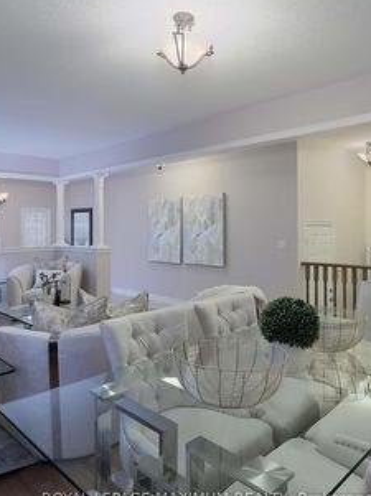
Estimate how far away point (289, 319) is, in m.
2.074
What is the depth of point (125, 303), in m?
2.895
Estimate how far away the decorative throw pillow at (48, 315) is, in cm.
280.9
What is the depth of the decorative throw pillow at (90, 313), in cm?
287.7
